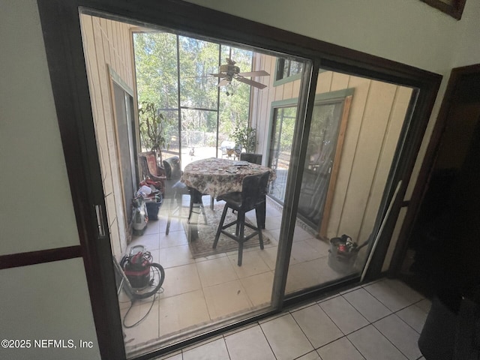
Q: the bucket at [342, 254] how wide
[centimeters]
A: 32.1 centimeters
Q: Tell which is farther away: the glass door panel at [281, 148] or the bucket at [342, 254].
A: The farther one is the glass door panel.
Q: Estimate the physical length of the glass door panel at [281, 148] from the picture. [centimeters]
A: It comes to about 163.0 centimeters.
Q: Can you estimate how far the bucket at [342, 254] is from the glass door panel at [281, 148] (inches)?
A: Best guess: 80.9 inches.
